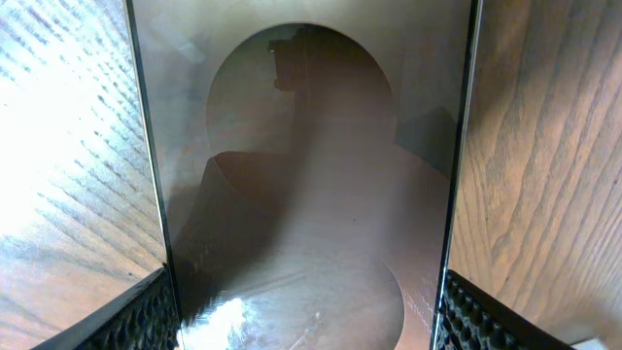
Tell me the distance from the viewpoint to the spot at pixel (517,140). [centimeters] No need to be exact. 15cm
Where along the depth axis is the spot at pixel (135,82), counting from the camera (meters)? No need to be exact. 0.10m
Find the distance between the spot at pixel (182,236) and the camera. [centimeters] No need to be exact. 9cm
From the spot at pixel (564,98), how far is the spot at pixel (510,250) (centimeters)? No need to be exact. 13cm
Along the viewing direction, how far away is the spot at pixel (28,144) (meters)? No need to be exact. 0.10m
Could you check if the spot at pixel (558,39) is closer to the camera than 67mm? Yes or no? No
